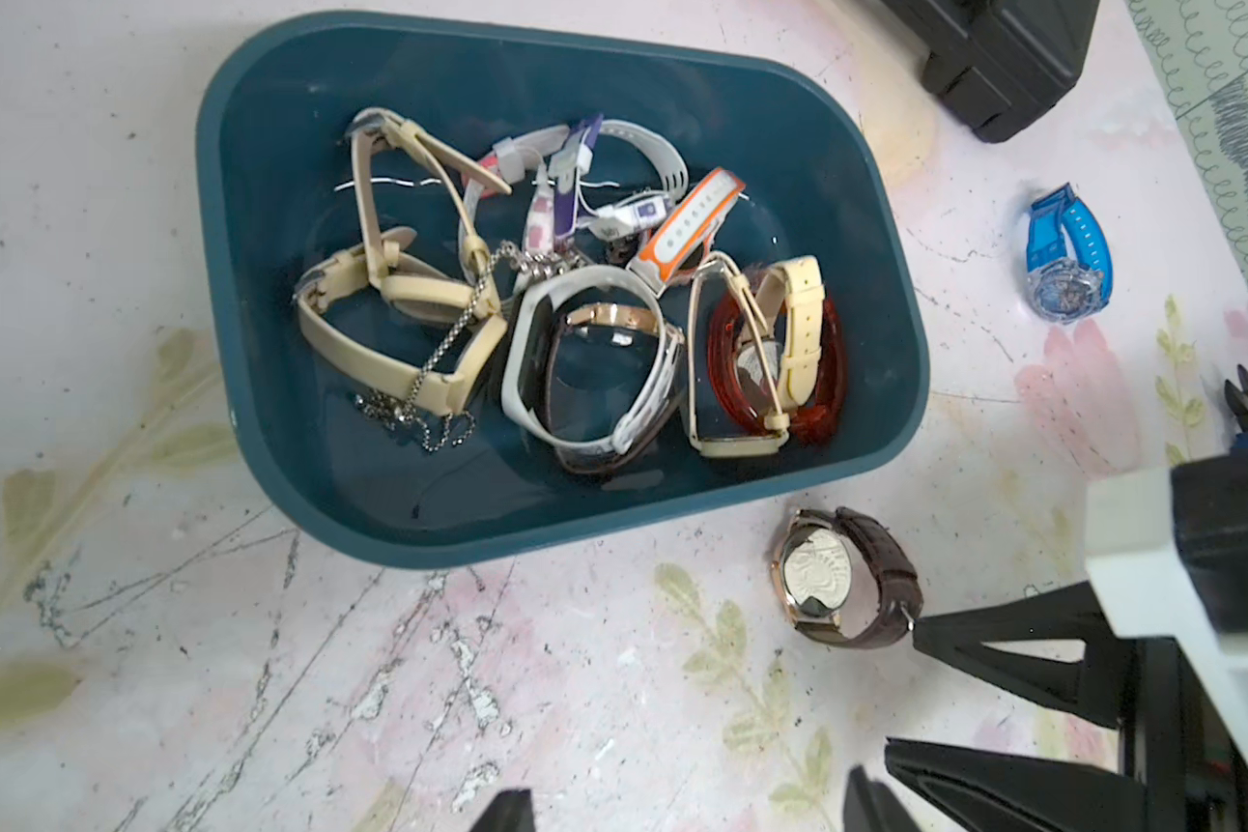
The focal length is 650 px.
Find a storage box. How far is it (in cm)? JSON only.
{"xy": [260, 92], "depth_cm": 19.1}
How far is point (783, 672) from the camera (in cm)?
28.6
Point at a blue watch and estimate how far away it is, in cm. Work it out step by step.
Pixel: (1067, 254)
Opposite edges: (1065, 183), (1070, 323)
Apparent size = √((1070 - 1065)² + (323 - 183)²) = 140 px
True size ≈ 8.5 cm
Depth = focal length · true size / apparent size = 650 · 8.5 / 140 = 39.5 cm
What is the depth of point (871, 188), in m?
0.280
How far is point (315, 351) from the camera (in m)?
0.230
